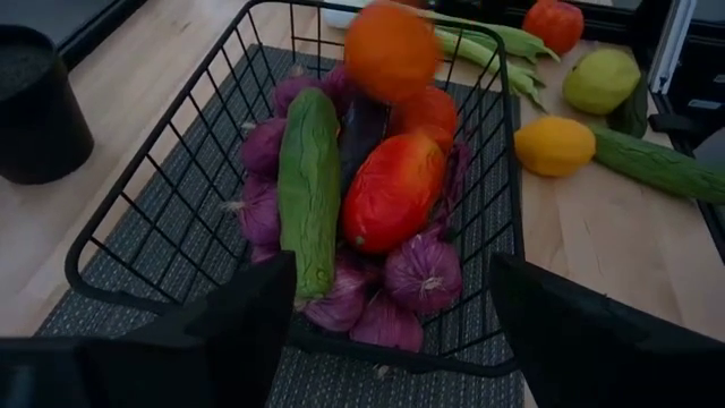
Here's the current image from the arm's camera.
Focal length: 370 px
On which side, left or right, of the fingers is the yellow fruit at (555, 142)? right
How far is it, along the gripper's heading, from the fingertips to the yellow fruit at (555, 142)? ~26cm
